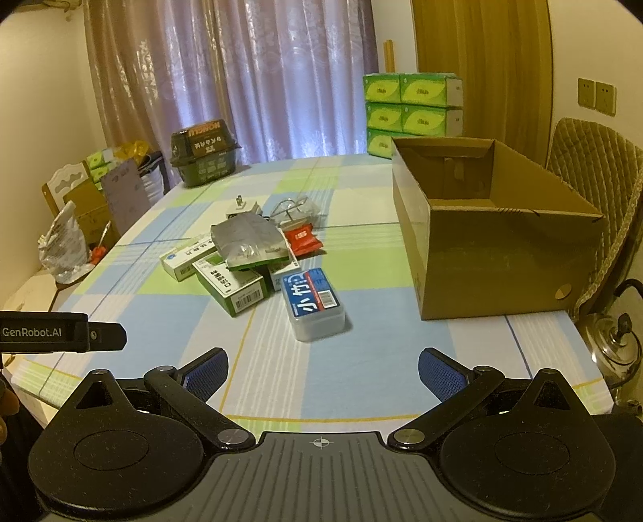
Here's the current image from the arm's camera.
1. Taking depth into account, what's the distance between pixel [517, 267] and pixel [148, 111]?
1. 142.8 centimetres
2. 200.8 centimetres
2
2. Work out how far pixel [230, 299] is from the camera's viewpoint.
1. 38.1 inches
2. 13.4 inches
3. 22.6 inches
2
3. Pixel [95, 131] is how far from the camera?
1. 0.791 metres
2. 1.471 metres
2
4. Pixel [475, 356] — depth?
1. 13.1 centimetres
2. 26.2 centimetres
2
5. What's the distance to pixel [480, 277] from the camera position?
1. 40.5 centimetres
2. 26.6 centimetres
2
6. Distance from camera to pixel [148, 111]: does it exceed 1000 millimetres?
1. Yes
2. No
1
